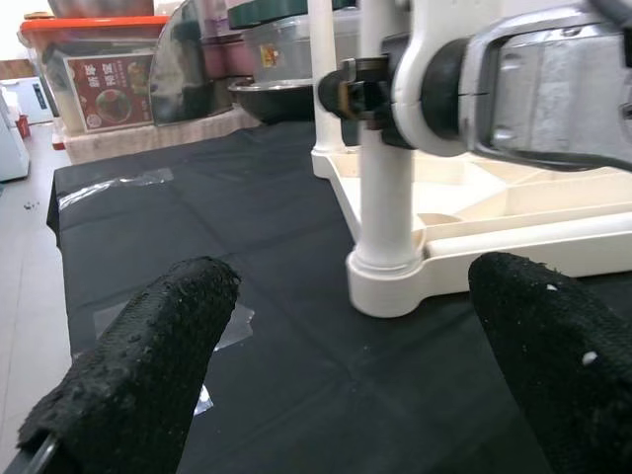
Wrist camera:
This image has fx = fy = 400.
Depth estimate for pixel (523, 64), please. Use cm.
14.1 cm
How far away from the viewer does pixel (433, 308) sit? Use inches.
10.9 in
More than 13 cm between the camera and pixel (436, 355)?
yep
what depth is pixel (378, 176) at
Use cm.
23.7 cm
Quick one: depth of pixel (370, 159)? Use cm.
23.4 cm
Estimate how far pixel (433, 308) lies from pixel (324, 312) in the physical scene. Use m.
0.075 m
